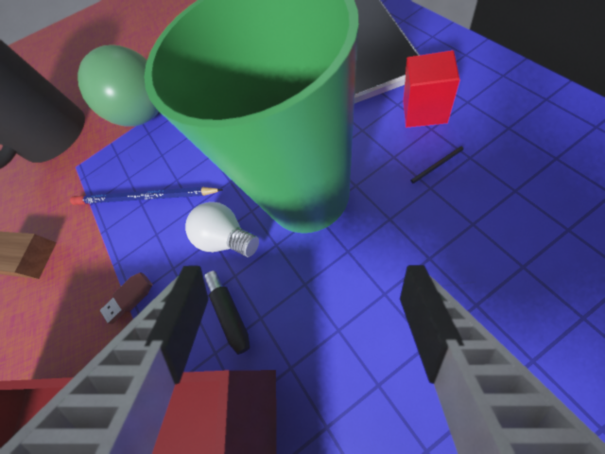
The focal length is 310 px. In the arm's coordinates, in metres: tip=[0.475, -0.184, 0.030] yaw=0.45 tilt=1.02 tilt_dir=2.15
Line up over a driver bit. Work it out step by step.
Driver bit: pixel (437, 165)
Where the gripper would land if lowered straight down: (326, 309)
Offset right in the image: about 0.074 m
Offset up in the image: about 0.084 m
Image right, in the arm's axes = (cos(yaw), sin(yaw)) = (cos(0.45), sin(0.45)) = (0.900, 0.435)
Image up, in the arm's axes = (-sin(yaw), cos(yaw)) = (-0.435, 0.900)
Move = offset right * image right + offset up * image up = 0.074 * (0.900, 0.435) + 0.084 * (-0.435, 0.900) = (0.030, 0.108) m
New position = tip + move = (0.475, -0.184) + (0.030, 0.108) = (0.505, -0.076) m
Length of the move = sqrt(0.030^2 + 0.108^2) = 0.112 m
Lined up already (within 0.02 m)? 0.112 >= 0.02, so no
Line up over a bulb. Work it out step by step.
Bulb: pixel (218, 230)
Where the gripper would land if lowered straight down: (326, 309)
Offset right in the image: about -0.058 m
Offset up in the image: about 0.043 m
Image right, in the arm's axes = (cos(yaw), sin(yaw)) = (cos(0.45), sin(0.45)) = (0.900, 0.435)
Image up, in the arm's axes = (-sin(yaw), cos(yaw)) = (-0.435, 0.900)
Move = offset right * image right + offset up * image up = -0.058 * (0.900, 0.435) + 0.043 * (-0.435, 0.900) = (-0.071, 0.013) m
New position = tip + move = (0.475, -0.184) + (-0.071, 0.013) = (0.404, -0.171) m
Length of the move = sqrt((-0.071)^2 + 0.013^2) = 0.072 m
Lined up already (within 0.02 m)? 0.072 >= 0.02, so no
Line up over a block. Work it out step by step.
Block: pixel (430, 88)
Where the gripper would land if lowered straight down: (326, 309)
Offset right in the image: about 0.072 m
Offset up in the image: about 0.119 m
Image right, in the arm's axes = (cos(yaw), sin(yaw)) = (cos(0.45), sin(0.45)) = (0.900, 0.435)
Image up, in the arm's axes = (-sin(yaw), cos(yaw)) = (-0.435, 0.900)
Move = offset right * image right + offset up * image up = 0.072 * (0.900, 0.435) + 0.119 * (-0.435, 0.900) = (0.013, 0.138) m
New position = tip + move = (0.475, -0.184) + (0.013, 0.138) = (0.488, -0.046) m
Length of the move = sqrt(0.013^2 + 0.138^2) = 0.139 m
Lined up already (within 0.02 m)? 0.139 >= 0.02, so no
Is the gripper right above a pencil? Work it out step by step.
Pencil: pixel (143, 195)
Where the gripper would land if lowered straight down: (326, 309)
Offset right in the image: about -0.134 m
Offset up in the image: about 0.088 m
Image right, in the arm's axes = (cos(yaw), sin(yaw)) = (cos(0.45), sin(0.45)) = (0.900, 0.435)
Image up, in the arm's axes = (-sin(yaw), cos(yaw)) = (-0.435, 0.900)
Move = offset right * image right + offset up * image up = -0.134 * (0.900, 0.435) + 0.088 * (-0.435, 0.900) = (-0.159, 0.021) m
New position = tip + move = (0.475, -0.184) + (-0.159, 0.021) = (0.316, -0.163) m
Length of the move = sqrt((-0.159)^2 + 0.021^2) = 0.160 m
Lined up (within 0.02 m)? 0.160 >= 0.02, so no
